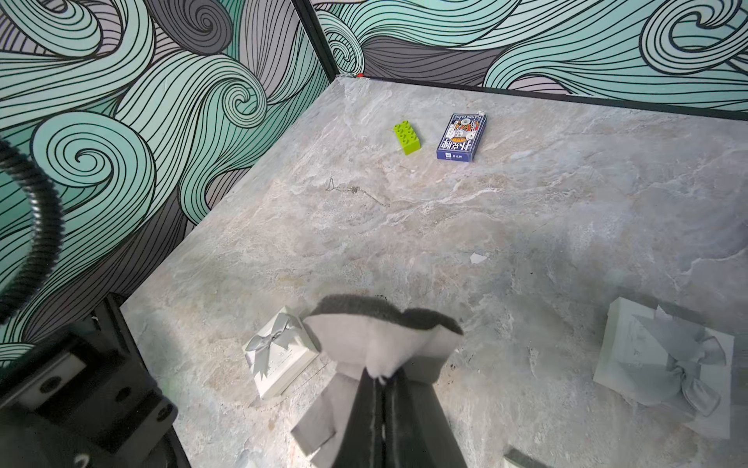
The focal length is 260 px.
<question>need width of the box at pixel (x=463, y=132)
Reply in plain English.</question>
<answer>Edge to edge, the box at pixel (x=463, y=132) spans 6.2cm.</answer>
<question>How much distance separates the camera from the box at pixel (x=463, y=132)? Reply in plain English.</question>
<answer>The camera is separated from the box at pixel (x=463, y=132) by 44.8cm.</answer>
